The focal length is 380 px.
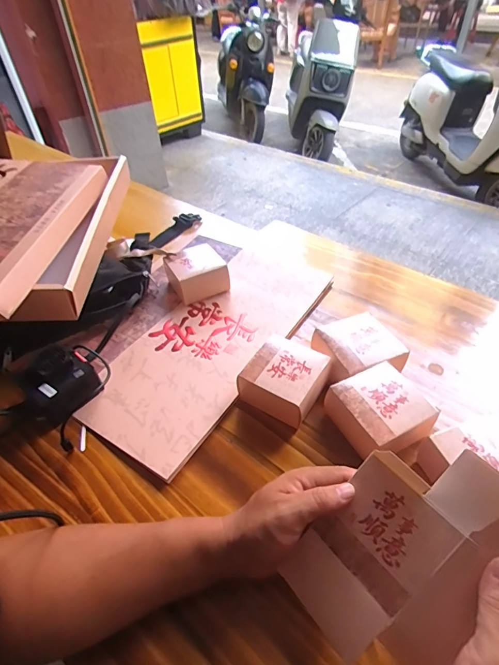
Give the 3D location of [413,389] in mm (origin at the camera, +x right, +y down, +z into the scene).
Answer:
(188, 65, 439)

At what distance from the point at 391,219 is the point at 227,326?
2192 millimetres

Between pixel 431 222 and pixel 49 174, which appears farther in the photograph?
pixel 431 222

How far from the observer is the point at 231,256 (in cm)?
74.1

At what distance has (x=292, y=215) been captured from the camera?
2.54m

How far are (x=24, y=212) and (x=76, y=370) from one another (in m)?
0.28

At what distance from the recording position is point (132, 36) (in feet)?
6.97

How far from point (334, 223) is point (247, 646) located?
240.2cm

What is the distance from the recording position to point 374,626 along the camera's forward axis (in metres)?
0.29

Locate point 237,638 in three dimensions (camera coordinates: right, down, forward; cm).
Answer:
(-1.0, 26.1, 32.8)

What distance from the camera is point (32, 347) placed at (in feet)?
1.90

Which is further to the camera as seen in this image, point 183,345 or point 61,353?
point 183,345

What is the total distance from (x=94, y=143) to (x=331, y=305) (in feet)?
7.77

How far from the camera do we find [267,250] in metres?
0.74

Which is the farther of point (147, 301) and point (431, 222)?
point (431, 222)

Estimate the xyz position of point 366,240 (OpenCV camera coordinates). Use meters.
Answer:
(0.692, -0.542, 2.273)

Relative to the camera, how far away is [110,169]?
737 mm

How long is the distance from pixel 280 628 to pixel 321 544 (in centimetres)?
8.5

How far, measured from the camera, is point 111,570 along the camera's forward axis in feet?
1.01

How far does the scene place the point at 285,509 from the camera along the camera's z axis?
12.03 inches

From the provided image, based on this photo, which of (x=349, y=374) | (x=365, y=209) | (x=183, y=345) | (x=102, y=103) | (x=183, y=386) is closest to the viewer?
(x=349, y=374)

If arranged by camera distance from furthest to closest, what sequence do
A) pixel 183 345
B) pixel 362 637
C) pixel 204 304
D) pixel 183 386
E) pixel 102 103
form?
pixel 102 103, pixel 204 304, pixel 183 345, pixel 183 386, pixel 362 637

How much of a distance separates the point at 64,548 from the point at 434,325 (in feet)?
1.80
